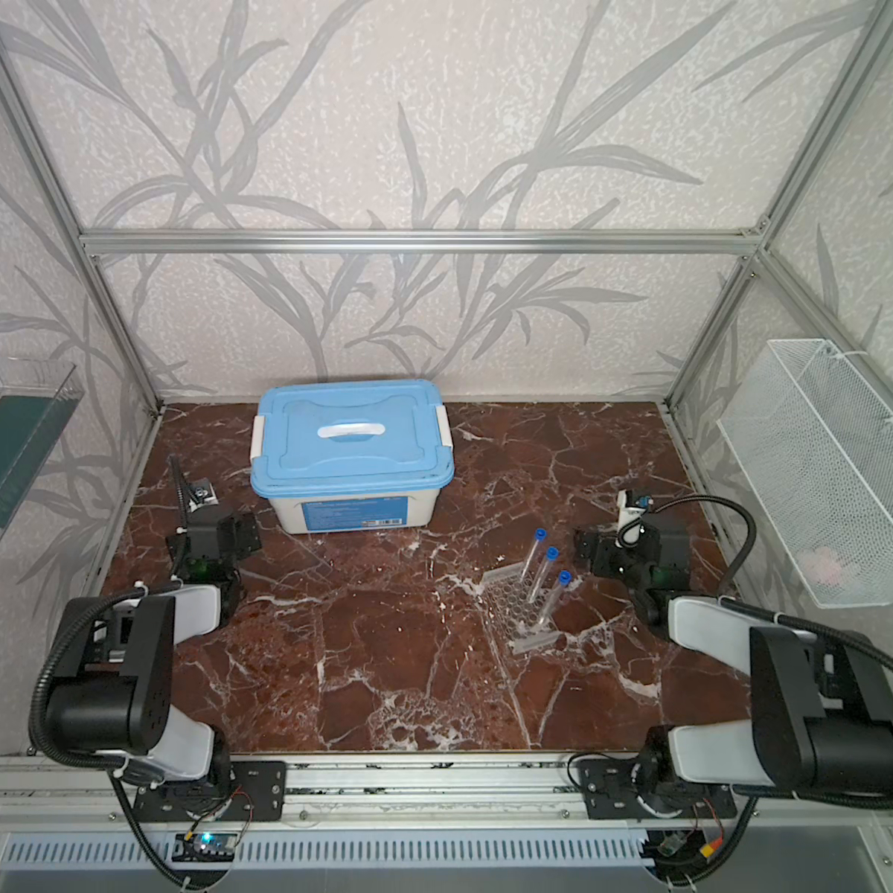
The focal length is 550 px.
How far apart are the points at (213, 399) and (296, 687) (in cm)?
68.5
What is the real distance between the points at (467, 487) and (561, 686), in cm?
39.6
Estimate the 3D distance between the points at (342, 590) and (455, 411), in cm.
48.4
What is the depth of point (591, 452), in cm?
115.1
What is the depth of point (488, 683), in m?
0.849
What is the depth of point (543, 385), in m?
1.264
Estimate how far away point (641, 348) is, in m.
1.187
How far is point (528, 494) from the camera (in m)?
1.081
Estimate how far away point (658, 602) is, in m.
0.693
